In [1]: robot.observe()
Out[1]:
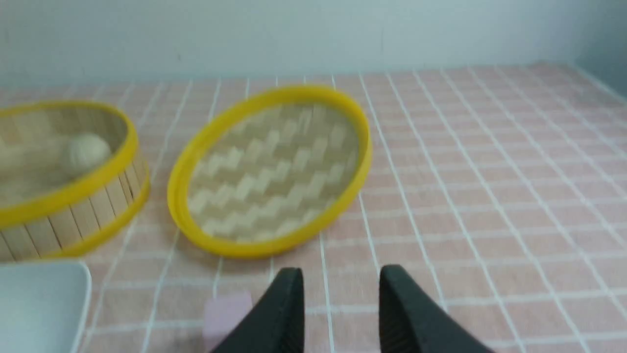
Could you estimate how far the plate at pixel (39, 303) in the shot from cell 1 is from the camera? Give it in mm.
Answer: Approximately 379 mm.
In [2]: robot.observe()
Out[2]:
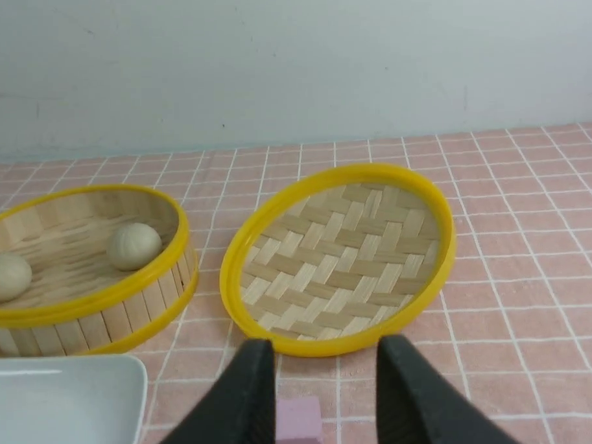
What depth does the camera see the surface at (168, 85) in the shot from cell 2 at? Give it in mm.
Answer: Approximately 830 mm.
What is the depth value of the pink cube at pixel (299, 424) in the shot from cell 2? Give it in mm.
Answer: Approximately 392 mm.
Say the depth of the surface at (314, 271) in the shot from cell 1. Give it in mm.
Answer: Approximately 410 mm.
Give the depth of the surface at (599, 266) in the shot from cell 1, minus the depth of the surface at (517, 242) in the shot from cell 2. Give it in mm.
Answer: -200 mm.
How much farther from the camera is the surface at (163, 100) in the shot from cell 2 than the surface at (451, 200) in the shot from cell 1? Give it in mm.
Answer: 353 mm.
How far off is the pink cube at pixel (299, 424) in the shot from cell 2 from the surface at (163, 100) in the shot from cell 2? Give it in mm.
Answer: Approximately 578 mm.
